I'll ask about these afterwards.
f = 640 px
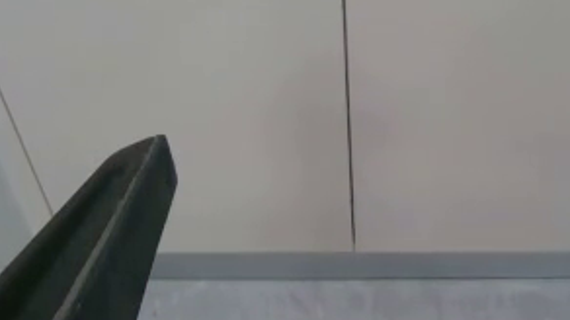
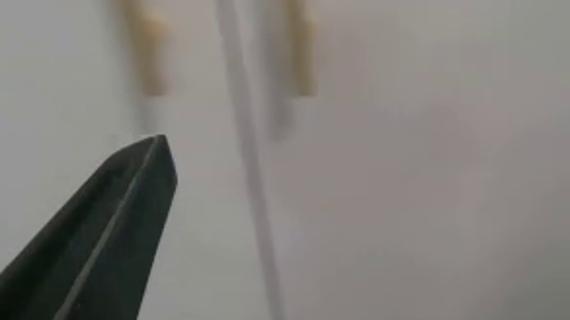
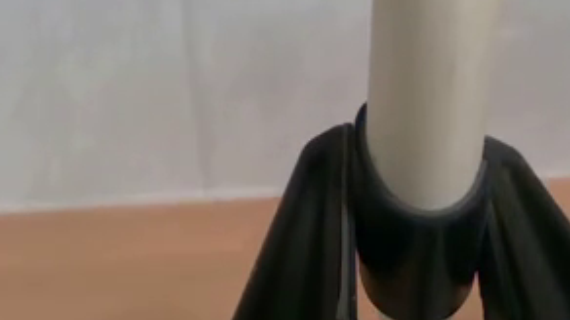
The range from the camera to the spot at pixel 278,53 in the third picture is 68 cm.
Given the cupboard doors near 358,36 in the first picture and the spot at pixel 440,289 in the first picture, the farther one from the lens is the spot at pixel 440,289 in the first picture.
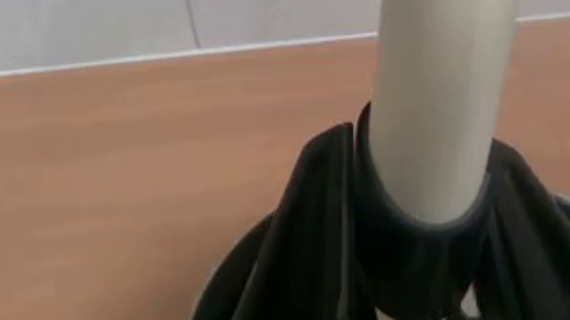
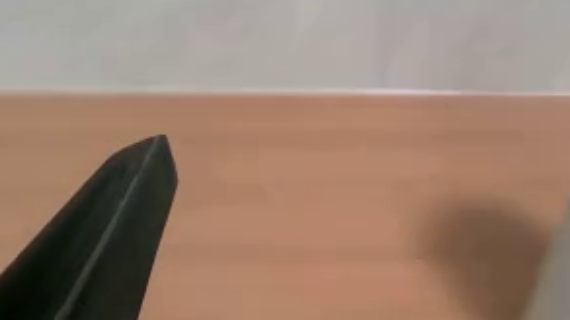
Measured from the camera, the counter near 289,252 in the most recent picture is 66 cm away.
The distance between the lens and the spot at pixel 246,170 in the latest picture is 77 cm.
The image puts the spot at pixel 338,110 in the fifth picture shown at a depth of 90 cm.
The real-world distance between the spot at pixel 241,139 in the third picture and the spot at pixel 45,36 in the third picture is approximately 22 cm.
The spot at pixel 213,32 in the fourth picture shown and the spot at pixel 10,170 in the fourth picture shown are 25 cm apart.
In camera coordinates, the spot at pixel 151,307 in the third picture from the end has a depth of 57 cm.
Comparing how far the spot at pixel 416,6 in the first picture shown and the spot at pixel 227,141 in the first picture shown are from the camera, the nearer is the spot at pixel 416,6 in the first picture shown.
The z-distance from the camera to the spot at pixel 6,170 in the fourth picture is 54 cm.
